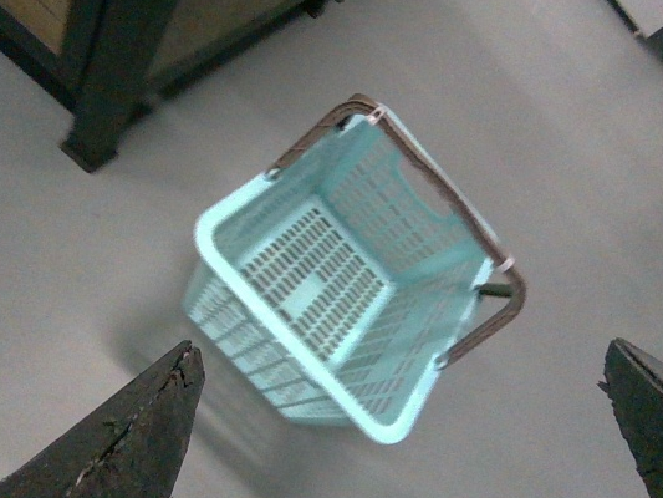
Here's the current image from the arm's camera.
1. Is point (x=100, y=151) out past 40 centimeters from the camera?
Yes.
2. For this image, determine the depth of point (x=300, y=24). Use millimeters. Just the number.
1201
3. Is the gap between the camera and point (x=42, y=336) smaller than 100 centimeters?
Yes.
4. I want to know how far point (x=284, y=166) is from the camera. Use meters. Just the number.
0.592
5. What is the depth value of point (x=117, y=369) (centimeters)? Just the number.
66.5
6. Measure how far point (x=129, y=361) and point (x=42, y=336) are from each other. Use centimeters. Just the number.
10.6
